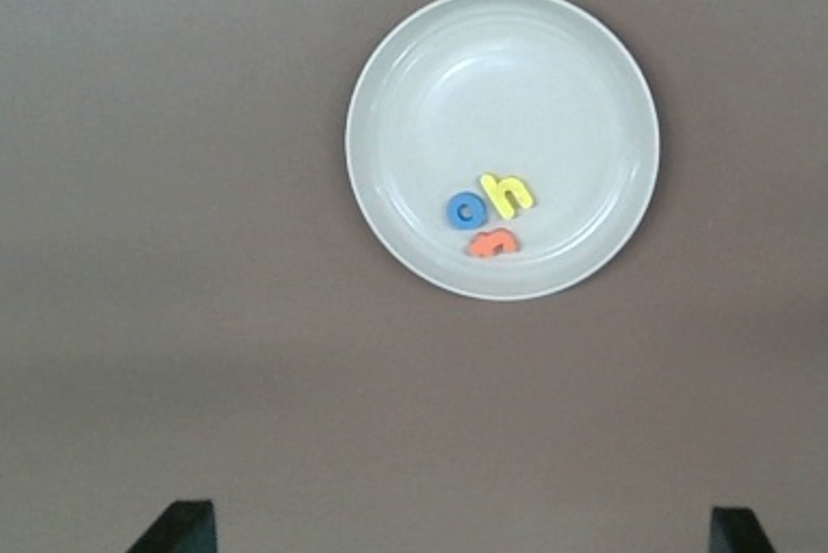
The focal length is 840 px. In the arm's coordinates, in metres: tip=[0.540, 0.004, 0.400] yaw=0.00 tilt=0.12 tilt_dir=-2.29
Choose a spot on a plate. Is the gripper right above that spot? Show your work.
Plate: at (503, 85)
Going straight down, the gripper lands at: (549, 188)
Offset right in the image ≈ -0.028 m
Offset up in the image ≈ 0.067 m
Image right, in the arm's axes = (cos(yaw), sin(yaw)) = (cos(0.00), sin(0.00)) = (1.000, 0.000)
Image up, in the arm's axes = (-sin(yaw), cos(yaw)) = (0.000, 1.000)
Move = offset right × image right + offset up × image up = -0.028 × (1.000, 0.000) + 0.067 × (0.000, 1.000) = (-0.028, 0.067) m
Target = tip + move = (0.540, 0.004) + (-0.028, 0.067) = (0.512, 0.071) m
Length of the move = √((-0.028)² + 0.067²) = 0.073 m
Lined up (within 0.02 m)? 0.073 ≥ 0.02, so no
